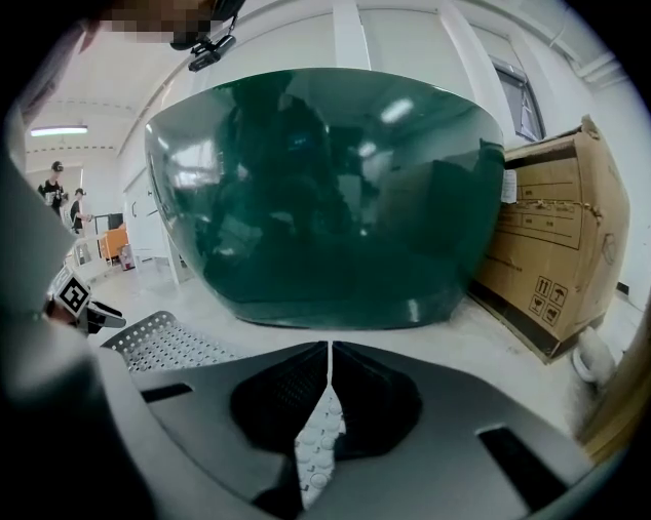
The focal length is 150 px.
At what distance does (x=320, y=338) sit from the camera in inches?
13.57

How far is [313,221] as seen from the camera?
0.24 metres

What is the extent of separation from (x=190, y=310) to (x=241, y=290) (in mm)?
331

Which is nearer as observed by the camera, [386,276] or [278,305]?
[386,276]

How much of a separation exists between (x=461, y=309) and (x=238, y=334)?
678 mm

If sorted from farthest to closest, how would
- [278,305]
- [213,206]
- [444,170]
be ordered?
[278,305] → [213,206] → [444,170]

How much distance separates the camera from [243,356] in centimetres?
27.6

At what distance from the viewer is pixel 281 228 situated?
0.25m

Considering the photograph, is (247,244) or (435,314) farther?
(435,314)

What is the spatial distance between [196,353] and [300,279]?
0.31 m

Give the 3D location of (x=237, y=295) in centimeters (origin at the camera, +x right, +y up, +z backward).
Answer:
(-21.1, -8.5, -34.2)

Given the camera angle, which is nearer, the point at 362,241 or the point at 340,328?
the point at 362,241

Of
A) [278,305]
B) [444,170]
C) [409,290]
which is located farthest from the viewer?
[278,305]

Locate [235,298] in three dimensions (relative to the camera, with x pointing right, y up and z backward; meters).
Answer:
(-0.223, -0.095, -0.350)

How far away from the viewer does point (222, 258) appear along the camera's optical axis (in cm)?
29.6

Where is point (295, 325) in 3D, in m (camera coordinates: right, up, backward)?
(-0.076, -0.165, -0.370)

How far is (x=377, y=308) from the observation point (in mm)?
319

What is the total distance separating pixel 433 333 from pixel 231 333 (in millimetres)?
522

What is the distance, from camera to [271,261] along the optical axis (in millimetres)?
281

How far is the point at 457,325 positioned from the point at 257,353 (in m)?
0.52

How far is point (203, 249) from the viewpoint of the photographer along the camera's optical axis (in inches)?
11.62

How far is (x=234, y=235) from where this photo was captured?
10.56 inches

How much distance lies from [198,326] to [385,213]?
0.55 meters
